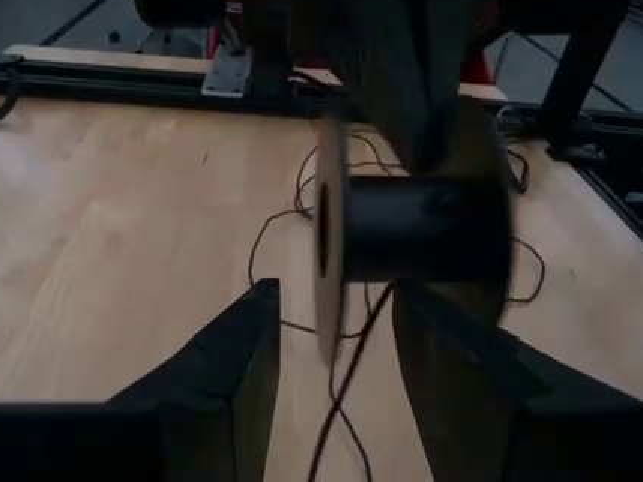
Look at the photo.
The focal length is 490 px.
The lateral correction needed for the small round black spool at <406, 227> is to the right.
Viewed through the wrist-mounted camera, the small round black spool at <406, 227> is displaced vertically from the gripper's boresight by 1.3 cm up.
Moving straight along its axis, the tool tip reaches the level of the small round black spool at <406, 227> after 1.3 cm.
